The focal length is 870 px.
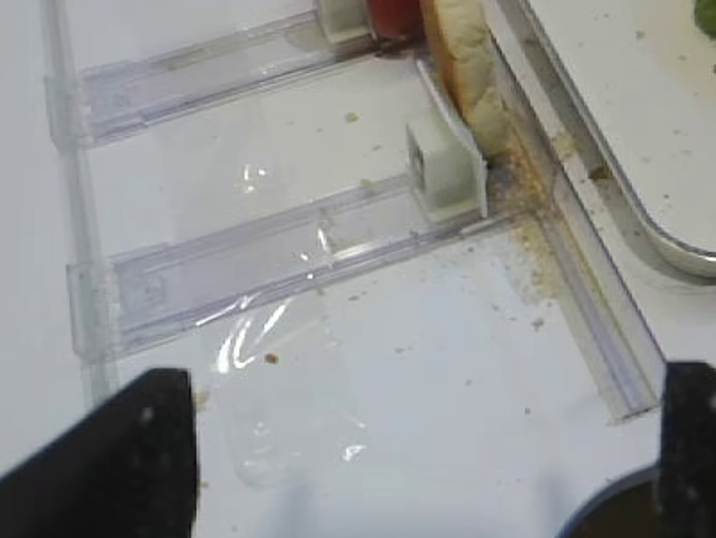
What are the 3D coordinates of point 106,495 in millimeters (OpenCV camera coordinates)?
(-26, 23, 95)

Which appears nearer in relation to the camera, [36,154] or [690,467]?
[690,467]

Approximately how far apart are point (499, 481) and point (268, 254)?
0.120 metres

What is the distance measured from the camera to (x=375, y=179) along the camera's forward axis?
1.127 feet

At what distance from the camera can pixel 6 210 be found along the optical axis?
0.361 metres

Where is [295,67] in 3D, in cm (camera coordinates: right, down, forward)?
(-2.7, -8.8, 37.9)

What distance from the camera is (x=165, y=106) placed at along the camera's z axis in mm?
378

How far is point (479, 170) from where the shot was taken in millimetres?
296

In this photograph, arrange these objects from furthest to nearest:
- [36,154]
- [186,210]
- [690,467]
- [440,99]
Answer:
[36,154] > [186,210] > [440,99] > [690,467]

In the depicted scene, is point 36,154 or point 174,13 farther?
point 174,13

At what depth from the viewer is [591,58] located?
355 mm

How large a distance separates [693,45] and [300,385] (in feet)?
0.691

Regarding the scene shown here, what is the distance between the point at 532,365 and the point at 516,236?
52mm

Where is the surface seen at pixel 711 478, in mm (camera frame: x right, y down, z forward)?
(41, 24, 100)

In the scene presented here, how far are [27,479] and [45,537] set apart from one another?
0.011m

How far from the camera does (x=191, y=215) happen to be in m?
0.347

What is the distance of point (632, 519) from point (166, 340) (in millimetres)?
171

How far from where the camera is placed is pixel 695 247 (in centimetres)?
28.8

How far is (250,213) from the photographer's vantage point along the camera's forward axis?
1.126ft

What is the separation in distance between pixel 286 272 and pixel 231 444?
0.216 ft

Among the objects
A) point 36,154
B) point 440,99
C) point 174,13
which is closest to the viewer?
point 440,99

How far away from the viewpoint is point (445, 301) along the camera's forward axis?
0.312m

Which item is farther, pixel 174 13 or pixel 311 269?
pixel 174 13
